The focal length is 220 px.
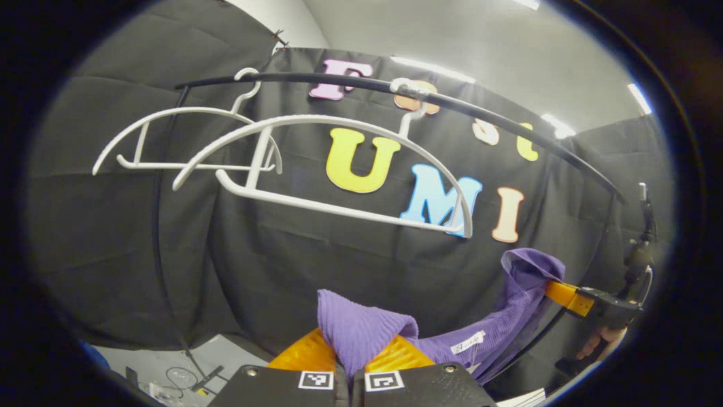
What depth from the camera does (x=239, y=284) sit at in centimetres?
84.9

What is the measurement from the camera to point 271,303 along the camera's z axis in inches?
33.11

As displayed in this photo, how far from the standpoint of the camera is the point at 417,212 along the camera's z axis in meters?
0.917

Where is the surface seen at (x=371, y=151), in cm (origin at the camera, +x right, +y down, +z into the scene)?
(4.7, -27.5, 98.2)

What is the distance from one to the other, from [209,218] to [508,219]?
1459 millimetres

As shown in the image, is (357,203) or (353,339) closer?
(353,339)

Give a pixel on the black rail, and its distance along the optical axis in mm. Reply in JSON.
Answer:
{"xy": [454, 107], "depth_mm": 216}

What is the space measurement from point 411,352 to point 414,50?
344.2cm

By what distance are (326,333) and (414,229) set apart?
0.848 meters

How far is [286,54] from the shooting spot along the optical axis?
37.77 inches

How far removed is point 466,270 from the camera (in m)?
0.884

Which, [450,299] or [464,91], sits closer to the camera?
[450,299]

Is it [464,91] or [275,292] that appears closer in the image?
[275,292]

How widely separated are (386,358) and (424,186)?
90.7 cm

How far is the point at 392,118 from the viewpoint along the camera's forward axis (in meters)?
0.993

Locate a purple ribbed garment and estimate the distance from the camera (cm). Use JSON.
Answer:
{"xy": [360, 323], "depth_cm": 10.5}

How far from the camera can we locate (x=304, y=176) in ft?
3.091

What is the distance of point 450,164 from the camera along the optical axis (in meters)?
0.948

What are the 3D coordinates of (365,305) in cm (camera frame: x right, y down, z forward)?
(2.5, 50.4, 85.3)
